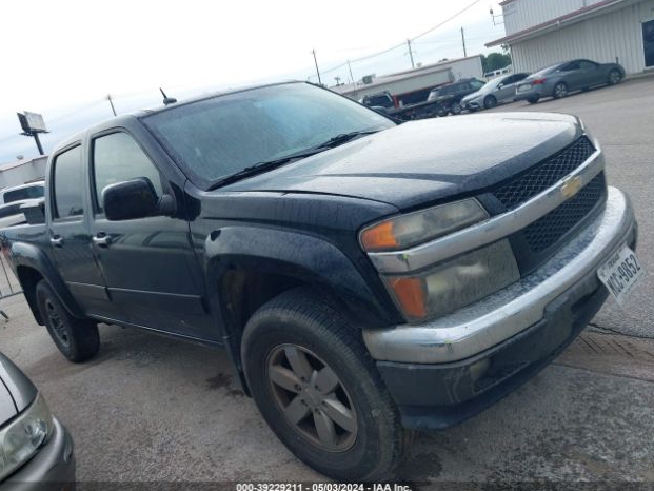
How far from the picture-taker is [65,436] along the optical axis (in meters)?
2.53

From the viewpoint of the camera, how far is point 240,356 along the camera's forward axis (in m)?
2.76

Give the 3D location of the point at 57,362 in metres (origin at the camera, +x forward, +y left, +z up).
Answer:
(5.10, 2.46, -1.07)

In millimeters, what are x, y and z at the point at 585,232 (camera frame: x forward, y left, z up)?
(2538, -1174, 60)

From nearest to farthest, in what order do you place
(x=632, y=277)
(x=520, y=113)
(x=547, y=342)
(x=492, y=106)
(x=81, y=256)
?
1. (x=547, y=342)
2. (x=632, y=277)
3. (x=520, y=113)
4. (x=81, y=256)
5. (x=492, y=106)

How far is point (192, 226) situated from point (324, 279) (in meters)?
0.96

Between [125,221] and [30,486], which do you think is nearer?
[30,486]

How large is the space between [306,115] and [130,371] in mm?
2527

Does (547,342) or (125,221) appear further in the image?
(125,221)

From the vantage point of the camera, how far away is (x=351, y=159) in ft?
8.87

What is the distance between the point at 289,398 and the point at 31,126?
39.6 m

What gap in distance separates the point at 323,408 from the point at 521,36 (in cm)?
2772

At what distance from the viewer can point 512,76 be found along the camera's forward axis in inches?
936

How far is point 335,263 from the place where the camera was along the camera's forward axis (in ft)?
6.77

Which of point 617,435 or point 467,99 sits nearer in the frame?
point 617,435

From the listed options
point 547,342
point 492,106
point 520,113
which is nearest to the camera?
point 547,342

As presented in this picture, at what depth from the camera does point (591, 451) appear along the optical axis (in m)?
2.37

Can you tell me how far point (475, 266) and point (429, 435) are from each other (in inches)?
43.7

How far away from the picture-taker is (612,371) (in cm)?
290

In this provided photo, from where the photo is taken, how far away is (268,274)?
258 centimetres

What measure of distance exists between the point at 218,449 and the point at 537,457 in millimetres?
1631

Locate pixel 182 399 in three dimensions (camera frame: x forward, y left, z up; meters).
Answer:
(3.71, 0.96, -1.03)

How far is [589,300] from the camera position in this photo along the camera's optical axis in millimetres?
2356
